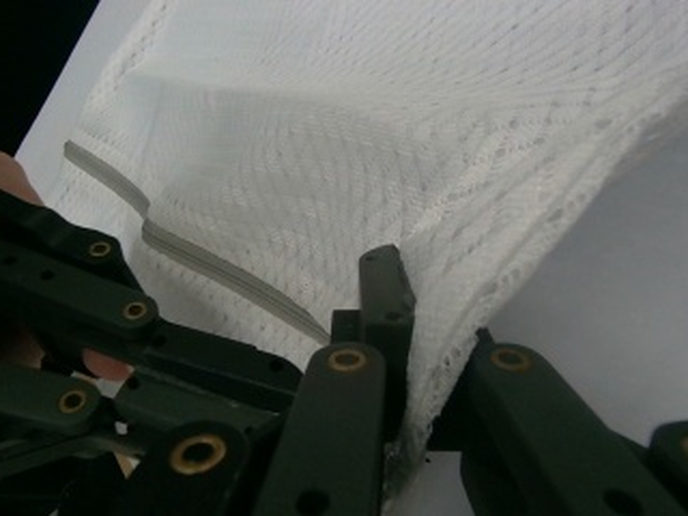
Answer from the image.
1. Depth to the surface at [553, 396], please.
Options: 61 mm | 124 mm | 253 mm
61 mm
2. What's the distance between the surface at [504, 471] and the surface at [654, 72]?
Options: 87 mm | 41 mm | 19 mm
87 mm
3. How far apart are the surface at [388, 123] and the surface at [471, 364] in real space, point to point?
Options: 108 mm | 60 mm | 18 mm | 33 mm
108 mm
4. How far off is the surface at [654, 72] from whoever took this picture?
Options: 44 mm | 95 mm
95 mm
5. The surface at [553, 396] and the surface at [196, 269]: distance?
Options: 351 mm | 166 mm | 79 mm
166 mm
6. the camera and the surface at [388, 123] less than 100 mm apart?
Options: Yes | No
No
